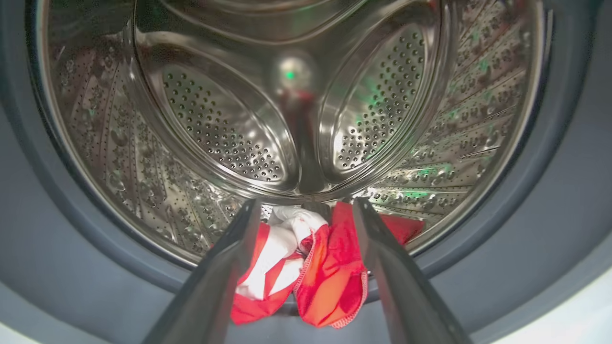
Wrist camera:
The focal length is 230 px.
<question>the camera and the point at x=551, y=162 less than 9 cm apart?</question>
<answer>no</answer>
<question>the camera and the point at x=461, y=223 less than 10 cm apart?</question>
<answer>no</answer>
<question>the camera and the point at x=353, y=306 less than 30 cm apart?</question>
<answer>yes</answer>
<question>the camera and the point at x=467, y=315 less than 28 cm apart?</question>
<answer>yes</answer>
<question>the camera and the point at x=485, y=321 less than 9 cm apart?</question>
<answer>no</answer>
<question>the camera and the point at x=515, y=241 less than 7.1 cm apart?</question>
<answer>no</answer>
